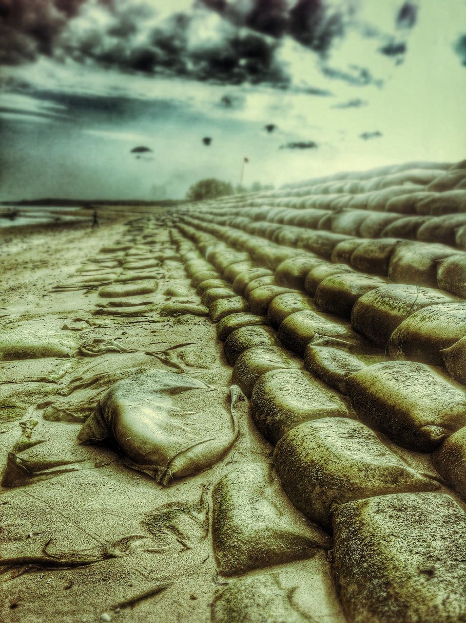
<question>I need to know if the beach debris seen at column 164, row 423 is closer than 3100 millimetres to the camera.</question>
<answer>Yes.</answer>
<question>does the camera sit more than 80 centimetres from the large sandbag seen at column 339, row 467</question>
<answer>Yes.</answer>
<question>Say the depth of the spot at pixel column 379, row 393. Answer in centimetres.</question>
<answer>Around 146.6 centimetres.</answer>
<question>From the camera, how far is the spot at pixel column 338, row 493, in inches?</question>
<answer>Around 47.0 inches.</answer>
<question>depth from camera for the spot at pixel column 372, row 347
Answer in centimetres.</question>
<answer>Around 193.5 centimetres.</answer>
